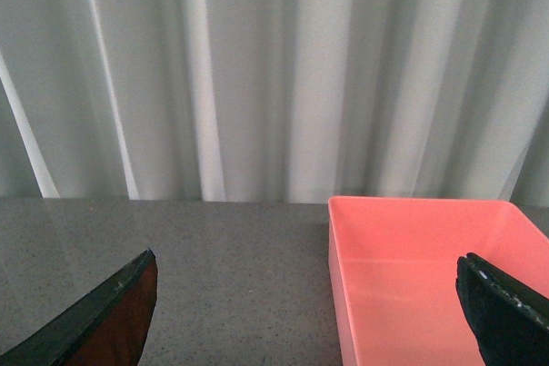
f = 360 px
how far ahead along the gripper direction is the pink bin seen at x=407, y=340 18.1 centimeters ahead.
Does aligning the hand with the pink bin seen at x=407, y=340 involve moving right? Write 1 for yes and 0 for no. 1
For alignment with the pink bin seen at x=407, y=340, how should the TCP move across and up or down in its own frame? The gripper should go 14.3 centimeters right and 28.2 centimeters down.
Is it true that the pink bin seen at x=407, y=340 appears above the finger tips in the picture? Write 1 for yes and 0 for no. 0.
